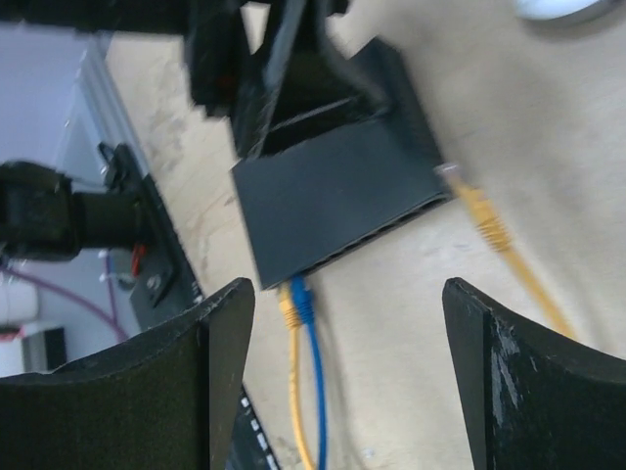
[request] Find the distance between pixel (379, 310) and pixel (586, 326).
(A) 2.5 centimetres
(B) 1.2 centimetres
(C) 11.9 centimetres
(D) 5.5 centimetres
[reply] C
[request] Ranking pixel (539, 93) and pixel (379, 310) by distance from the camera, which comes out farther?
(A) pixel (539, 93)
(B) pixel (379, 310)
[reply] B
[request] I'd like to know which is nearer the camera: pixel (312, 78) or pixel (389, 328).
(A) pixel (389, 328)
(B) pixel (312, 78)
[reply] B
[request] What distance separates pixel (319, 309) from the camera?
(A) 143.0 centimetres
(B) 30.6 centimetres
(C) 66.1 centimetres
(D) 14.1 centimetres
[reply] B
[request] camera to pixel (503, 167) distance pls
(A) 9.6 centimetres
(B) 45.0 centimetres
(C) 20.8 centimetres
(D) 4.5 centimetres
[reply] C
[request] What distance separates pixel (586, 326) from the camera?
(A) 29.7 centimetres
(B) 18.1 centimetres
[reply] B
[request] Between pixel (319, 309) and pixel (389, 328), how far is it?
(A) 13.1 centimetres
(B) 6.2 centimetres
[reply] B
